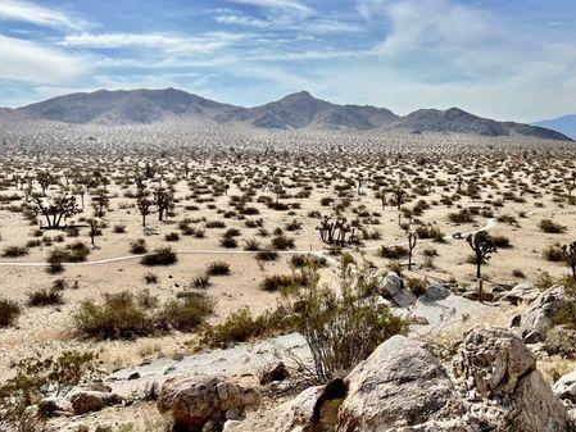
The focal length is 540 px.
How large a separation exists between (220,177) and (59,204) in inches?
984

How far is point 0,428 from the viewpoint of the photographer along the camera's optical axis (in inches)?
329

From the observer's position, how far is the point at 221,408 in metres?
8.42

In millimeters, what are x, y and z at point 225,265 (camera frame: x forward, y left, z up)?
(23550, 2724, -2175)

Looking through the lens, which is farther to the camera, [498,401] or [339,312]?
[339,312]

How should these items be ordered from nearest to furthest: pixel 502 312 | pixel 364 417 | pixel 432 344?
pixel 364 417 → pixel 432 344 → pixel 502 312

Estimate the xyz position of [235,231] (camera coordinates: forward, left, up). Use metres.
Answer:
(30.05, 2.91, -0.85)

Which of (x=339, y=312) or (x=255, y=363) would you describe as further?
(x=255, y=363)

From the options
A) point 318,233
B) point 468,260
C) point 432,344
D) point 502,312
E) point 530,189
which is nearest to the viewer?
point 432,344

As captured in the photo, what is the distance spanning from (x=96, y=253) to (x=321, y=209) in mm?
16032

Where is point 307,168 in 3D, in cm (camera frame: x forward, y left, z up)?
(6459, -233, 570)

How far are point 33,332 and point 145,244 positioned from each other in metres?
11.0

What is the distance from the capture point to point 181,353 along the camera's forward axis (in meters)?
14.7

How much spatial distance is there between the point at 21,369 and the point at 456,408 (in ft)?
40.9

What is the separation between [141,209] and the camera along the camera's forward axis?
33.5 meters

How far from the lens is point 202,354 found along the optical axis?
47.4 ft

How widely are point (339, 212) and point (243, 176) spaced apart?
22348mm

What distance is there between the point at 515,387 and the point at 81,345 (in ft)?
44.4

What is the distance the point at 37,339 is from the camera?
1619cm

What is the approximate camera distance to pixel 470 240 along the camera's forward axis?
24.0 metres

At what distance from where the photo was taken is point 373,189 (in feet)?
149

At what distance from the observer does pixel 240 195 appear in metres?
43.5

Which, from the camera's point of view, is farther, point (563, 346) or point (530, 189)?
point (530, 189)
